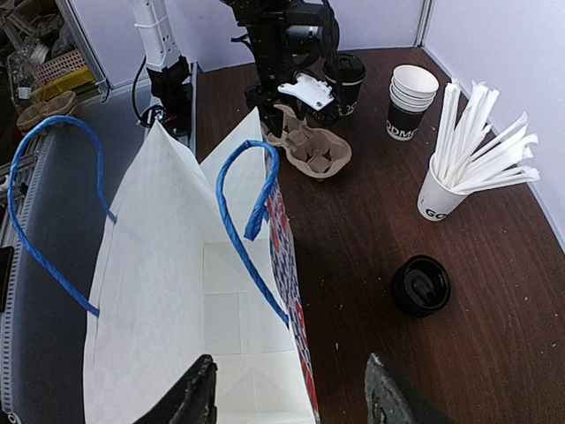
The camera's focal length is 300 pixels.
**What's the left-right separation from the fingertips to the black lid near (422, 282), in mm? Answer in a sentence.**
To line the gripper up with the black lid near (422, 282), it needs to move 201 millimetres to the right.

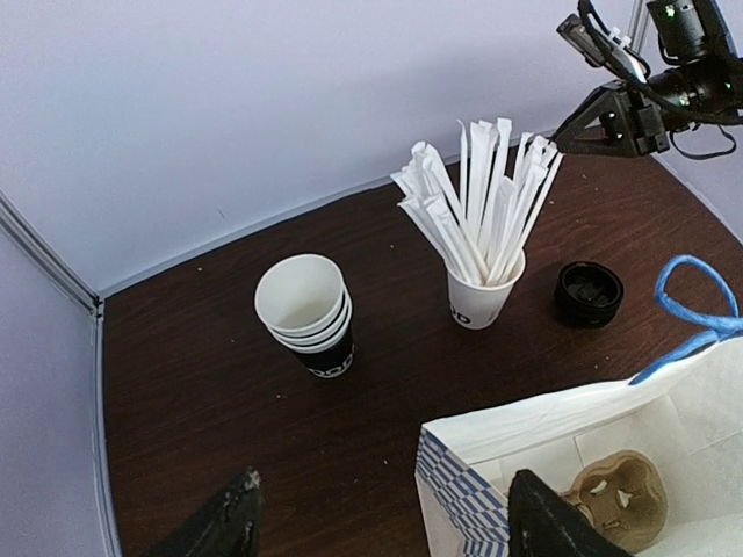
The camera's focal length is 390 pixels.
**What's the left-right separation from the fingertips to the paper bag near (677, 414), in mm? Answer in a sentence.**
To line the gripper up with the paper bag near (677, 414), it needs to move 305 millimetres to the right.

